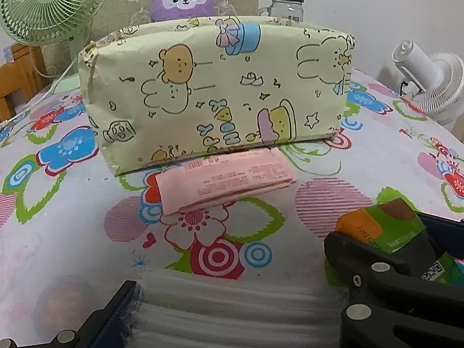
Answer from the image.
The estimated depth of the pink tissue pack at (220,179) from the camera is 16.2 cm.
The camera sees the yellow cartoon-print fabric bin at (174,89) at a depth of 13.6 cm.
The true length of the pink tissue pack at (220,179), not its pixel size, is 9.3 cm.
